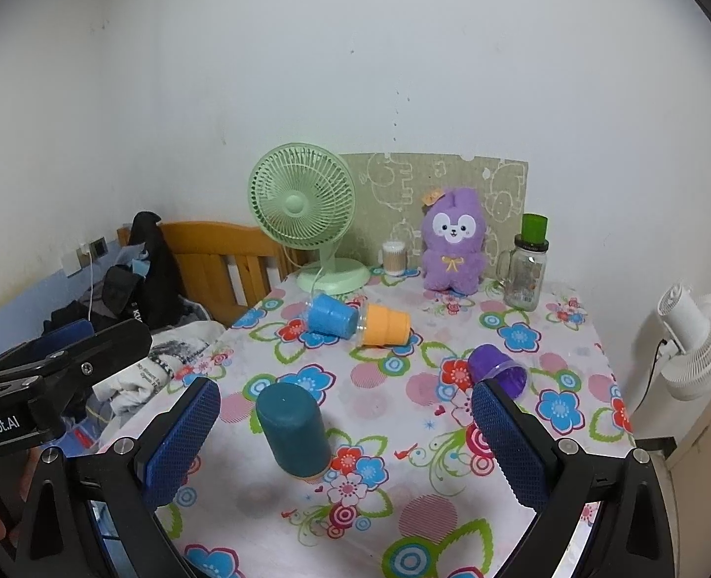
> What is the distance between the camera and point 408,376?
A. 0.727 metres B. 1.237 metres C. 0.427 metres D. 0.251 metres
C
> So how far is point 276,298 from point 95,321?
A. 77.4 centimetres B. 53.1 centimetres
A
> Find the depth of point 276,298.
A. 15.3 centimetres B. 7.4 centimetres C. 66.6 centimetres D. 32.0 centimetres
C
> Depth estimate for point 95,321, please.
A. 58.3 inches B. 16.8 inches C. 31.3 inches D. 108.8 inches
C
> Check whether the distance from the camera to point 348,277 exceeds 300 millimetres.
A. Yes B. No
A
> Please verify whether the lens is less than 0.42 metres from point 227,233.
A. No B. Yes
A
